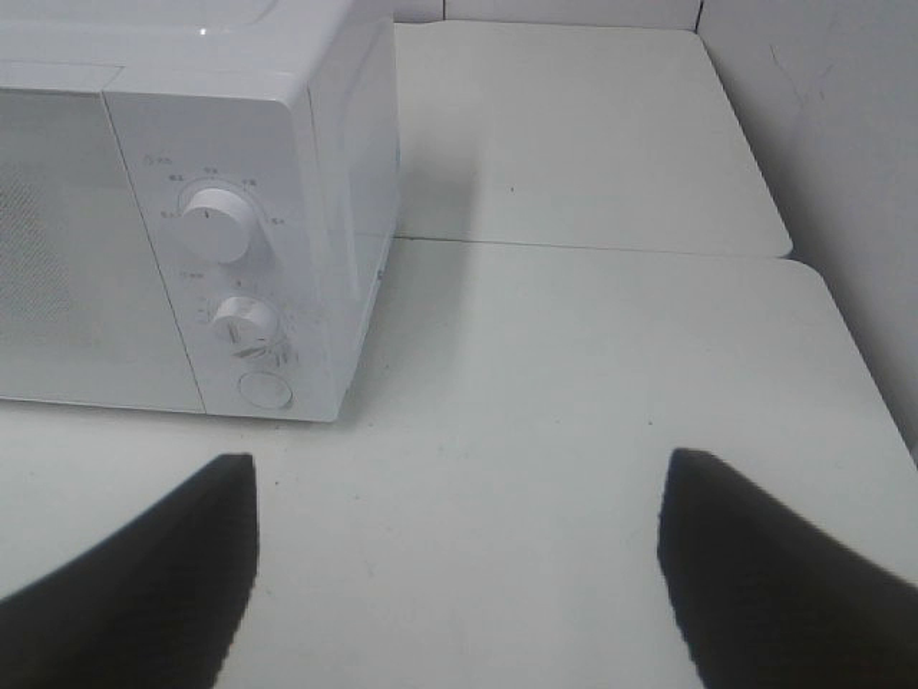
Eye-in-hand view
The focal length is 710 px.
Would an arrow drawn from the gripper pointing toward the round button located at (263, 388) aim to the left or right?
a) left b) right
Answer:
a
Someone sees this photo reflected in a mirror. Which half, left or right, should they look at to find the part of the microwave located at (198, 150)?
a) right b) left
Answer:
a
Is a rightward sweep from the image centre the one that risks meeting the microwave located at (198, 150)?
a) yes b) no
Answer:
b
